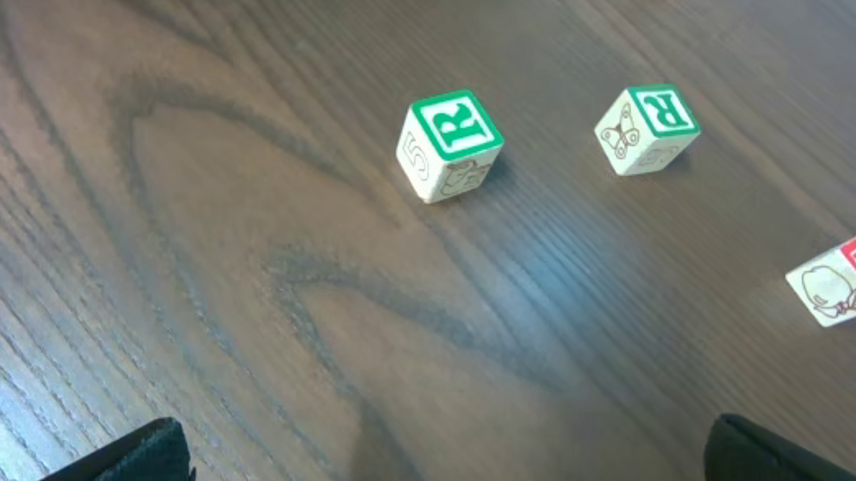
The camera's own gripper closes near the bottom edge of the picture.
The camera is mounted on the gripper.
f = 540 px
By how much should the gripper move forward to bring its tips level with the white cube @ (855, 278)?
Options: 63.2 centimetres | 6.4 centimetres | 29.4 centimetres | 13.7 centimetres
13.7 centimetres

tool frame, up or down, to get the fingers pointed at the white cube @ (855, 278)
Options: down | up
down

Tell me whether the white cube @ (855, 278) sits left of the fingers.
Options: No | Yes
No

